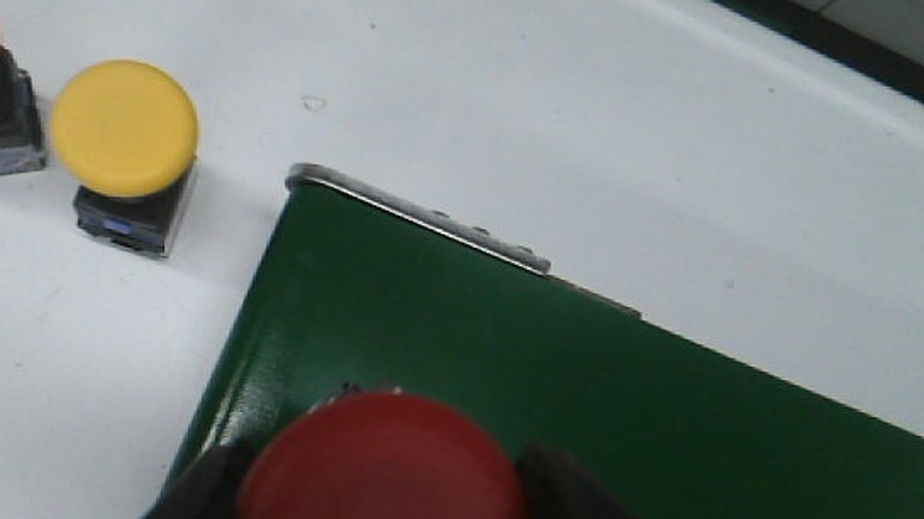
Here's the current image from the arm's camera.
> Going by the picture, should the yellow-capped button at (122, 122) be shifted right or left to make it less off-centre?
Right
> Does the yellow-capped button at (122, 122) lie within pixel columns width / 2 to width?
No
